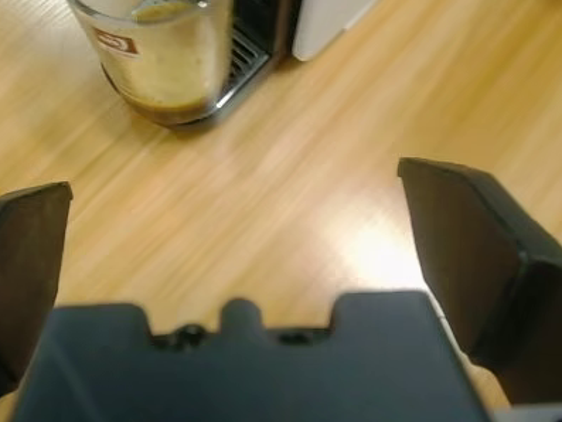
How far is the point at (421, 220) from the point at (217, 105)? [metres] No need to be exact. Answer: 0.15 metres
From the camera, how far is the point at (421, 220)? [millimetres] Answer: 114 millimetres
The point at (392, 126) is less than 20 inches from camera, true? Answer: yes
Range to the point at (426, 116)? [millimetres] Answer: 276 millimetres
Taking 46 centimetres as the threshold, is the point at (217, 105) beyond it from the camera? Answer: no
